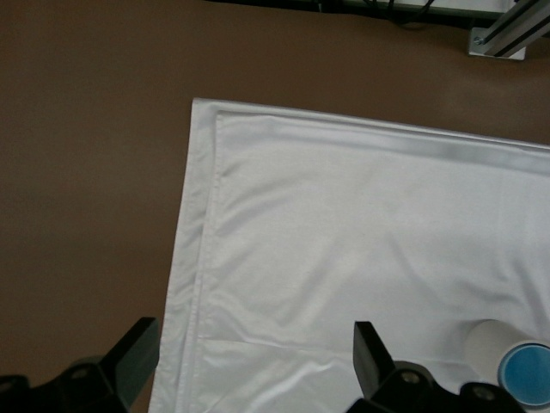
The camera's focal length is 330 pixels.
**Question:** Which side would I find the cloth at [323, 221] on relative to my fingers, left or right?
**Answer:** Right

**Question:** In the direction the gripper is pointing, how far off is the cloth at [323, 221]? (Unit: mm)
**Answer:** 348 mm

